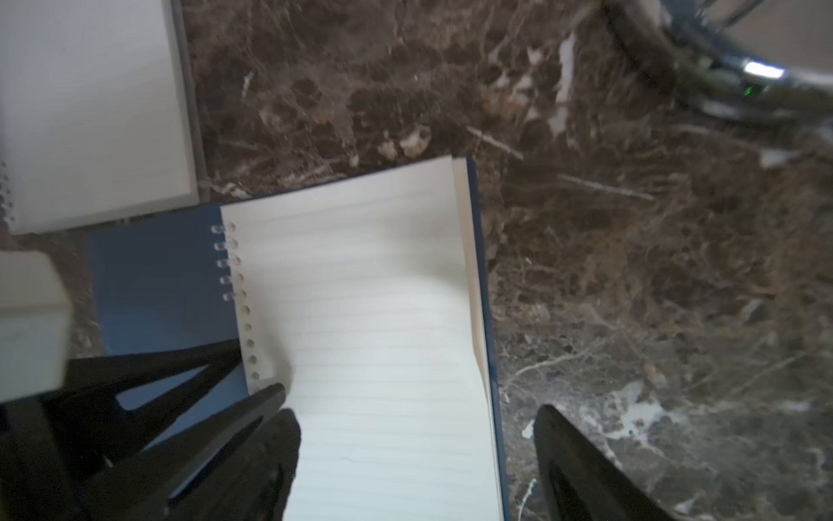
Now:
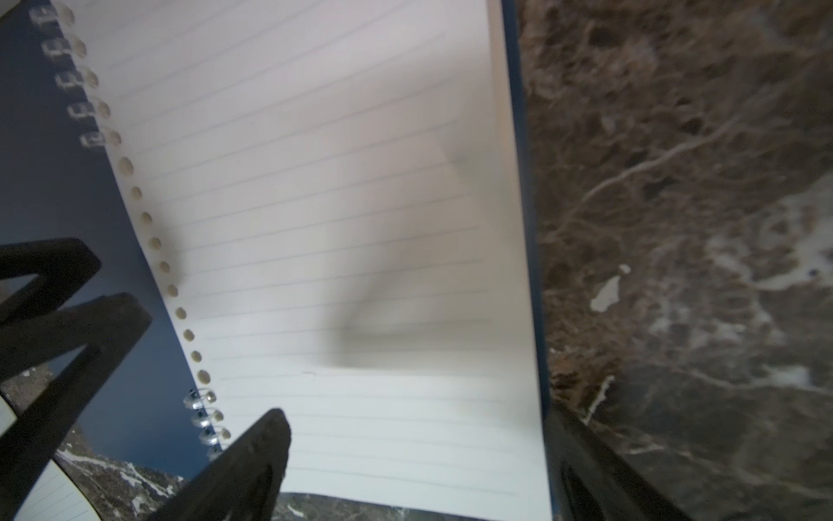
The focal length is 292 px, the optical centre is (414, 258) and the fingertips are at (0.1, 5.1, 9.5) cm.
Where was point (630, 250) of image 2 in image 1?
[541, 405]
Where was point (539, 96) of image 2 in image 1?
[494, 318]
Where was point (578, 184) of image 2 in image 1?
[514, 365]
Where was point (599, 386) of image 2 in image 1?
[528, 484]
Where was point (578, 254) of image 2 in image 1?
[514, 403]
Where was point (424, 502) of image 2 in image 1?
out of view
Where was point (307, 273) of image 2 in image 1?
[350, 393]
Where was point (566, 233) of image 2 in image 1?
[508, 390]
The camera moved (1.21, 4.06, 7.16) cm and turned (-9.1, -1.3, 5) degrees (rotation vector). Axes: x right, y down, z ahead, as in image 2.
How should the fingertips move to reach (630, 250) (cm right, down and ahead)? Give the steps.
Same point in image 1: (541, 405)
Lens distortion: small, but non-square pixels can throw off triangulation
Estimated depth ≈ 8.0 cm
Right of the camera = (x − centre x) × depth ÷ focal length = (630 − 414) × 8.0 ÷ 292 = 5.9 cm
Down from the camera = (y − centre y) × depth ÷ focal length = (250 − 258) × 8.0 ÷ 292 = -0.2 cm
From the fingertips = (right, down, depth) − fingertips = (5.9, -0.2, 8.0) − (0.1, 5.1, 9.5) = (5.8, -5.3, -1.5) cm
Between the fingers? no
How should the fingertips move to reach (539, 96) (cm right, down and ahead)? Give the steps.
Same point in image 1: (494, 318)
Lens distortion: small, but non-square pixels can throw off triangulation
Estimated depth ≈ 7.7 cm
Right of the camera ≈ 3.3 cm
Down from the camera ≈ -4.0 cm
From the fingertips = (right, down, depth) − fingertips = (3.3, -4.0, 7.7) − (0.1, 5.1, 9.5) = (3.2, -9.1, -1.8) cm
Between the fingers? no
